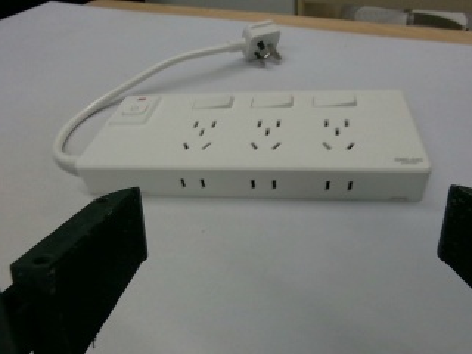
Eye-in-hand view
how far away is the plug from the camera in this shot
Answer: Approximately 31.3 cm
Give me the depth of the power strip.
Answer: Approximately 19.5 cm
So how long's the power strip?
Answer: Approximately 20.9 cm
